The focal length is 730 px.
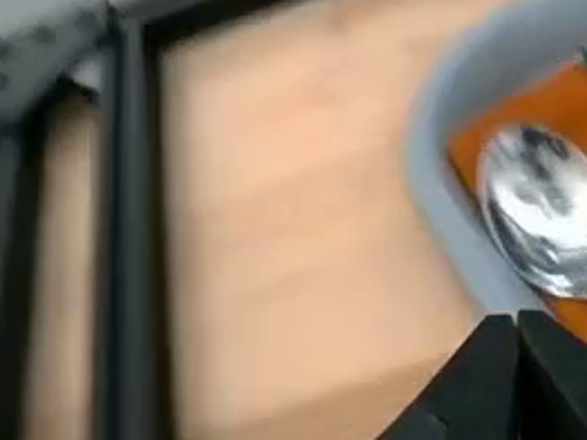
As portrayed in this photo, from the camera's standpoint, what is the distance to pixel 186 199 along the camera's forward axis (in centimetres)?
30.6

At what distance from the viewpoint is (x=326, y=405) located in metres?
0.23

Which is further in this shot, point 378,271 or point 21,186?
point 21,186

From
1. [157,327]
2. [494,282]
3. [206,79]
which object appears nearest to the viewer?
[494,282]

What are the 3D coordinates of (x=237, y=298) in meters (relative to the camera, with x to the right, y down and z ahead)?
(-0.018, 0.028, 0.268)

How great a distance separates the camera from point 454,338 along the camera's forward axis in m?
0.23

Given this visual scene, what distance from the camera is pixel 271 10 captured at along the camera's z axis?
0.36m

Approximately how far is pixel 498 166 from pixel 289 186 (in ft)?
0.28

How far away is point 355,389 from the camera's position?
0.23 metres

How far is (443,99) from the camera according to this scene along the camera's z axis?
0.27 m

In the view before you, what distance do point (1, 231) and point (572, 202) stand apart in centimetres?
21.3

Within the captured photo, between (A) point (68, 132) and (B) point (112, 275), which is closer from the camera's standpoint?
(B) point (112, 275)

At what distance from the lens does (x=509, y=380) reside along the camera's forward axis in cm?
7.8

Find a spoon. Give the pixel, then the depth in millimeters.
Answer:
(559, 224), 222 millimeters

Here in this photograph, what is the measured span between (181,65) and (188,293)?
0.13 metres

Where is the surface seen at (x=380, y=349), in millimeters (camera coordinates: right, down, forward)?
(29, 42, 235)

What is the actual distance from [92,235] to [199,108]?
0.08 m

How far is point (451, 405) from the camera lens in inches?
2.84
